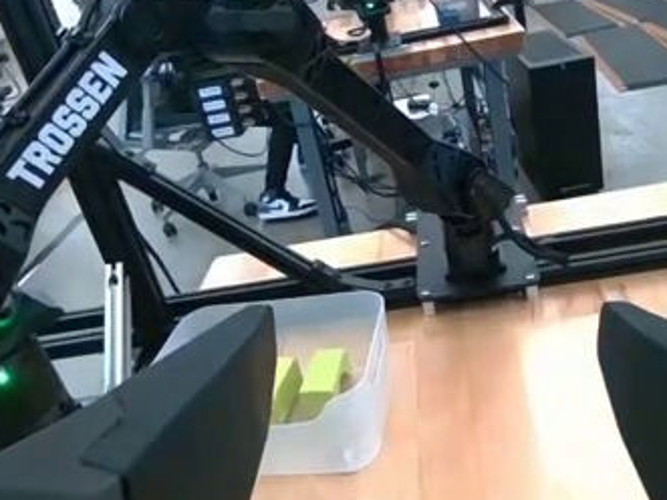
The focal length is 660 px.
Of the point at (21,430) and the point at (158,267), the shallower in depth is the point at (21,430).
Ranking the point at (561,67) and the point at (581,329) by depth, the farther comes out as the point at (561,67).
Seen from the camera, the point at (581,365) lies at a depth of 54.3 centimeters.
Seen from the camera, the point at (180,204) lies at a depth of 66.4 centimeters.
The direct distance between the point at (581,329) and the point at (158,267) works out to 48.5 centimeters.
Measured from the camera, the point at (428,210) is 63.1 centimeters away.
